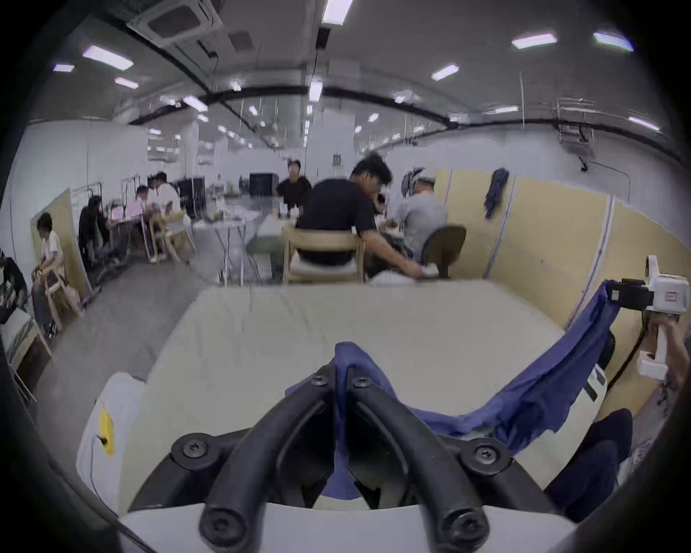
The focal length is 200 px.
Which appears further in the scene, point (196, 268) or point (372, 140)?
point (372, 140)

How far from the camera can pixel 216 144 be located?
5.412 meters

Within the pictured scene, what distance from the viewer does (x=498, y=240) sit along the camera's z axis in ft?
5.242

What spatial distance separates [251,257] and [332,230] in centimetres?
109.9

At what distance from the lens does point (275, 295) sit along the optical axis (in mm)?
932

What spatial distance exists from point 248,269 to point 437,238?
175.1cm

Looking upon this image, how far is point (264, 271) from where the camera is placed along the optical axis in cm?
200.3

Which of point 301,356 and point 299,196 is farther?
point 299,196

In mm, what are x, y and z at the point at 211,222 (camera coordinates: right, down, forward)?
(-963, -398, 1236)

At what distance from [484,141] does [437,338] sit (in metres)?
8.241

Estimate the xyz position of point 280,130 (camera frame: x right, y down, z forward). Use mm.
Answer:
(-2322, -5240, 5831)

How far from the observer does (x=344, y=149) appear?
5.595m

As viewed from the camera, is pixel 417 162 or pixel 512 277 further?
pixel 417 162

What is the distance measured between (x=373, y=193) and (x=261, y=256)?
4.129ft

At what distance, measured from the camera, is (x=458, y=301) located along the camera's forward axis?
1.008 meters

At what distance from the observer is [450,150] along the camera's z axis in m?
6.811

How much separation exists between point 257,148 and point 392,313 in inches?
308.46

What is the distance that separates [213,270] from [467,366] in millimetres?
2582

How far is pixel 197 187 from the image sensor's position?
4.753m

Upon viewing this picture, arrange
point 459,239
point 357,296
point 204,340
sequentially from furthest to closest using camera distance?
point 459,239 > point 357,296 > point 204,340

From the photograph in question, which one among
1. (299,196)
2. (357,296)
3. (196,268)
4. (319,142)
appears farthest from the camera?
(319,142)

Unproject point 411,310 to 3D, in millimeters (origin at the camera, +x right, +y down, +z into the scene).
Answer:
(306, 152, 911)

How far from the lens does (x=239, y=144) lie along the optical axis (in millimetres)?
5757
